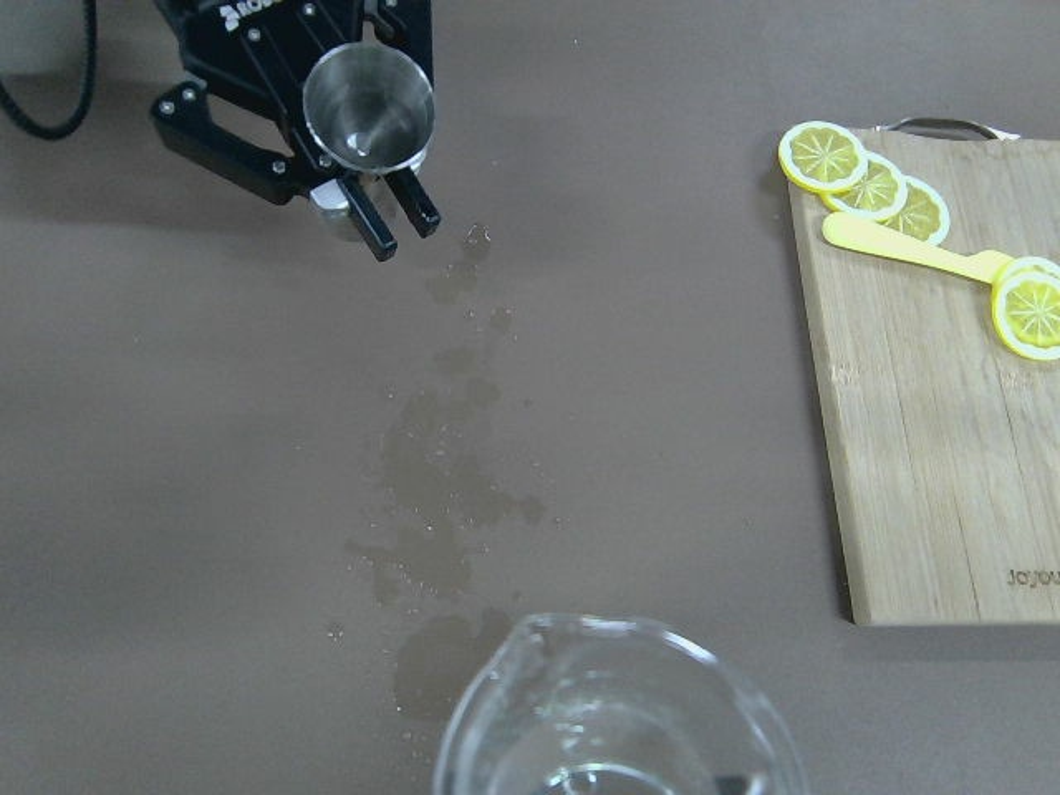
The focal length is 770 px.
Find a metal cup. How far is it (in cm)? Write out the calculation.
Position in the image: (366, 95)
Edge pixels: (368, 42), (368, 173)
Size in the image = 173 - 42 = 131 px
True size ≈ 4.8 cm
Distance from the camera = focal length * true size / size in the image = 770 * 4.8 / 131 = 28.2 cm
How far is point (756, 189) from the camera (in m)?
0.52
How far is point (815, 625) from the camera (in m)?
0.42
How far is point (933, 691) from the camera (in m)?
0.41
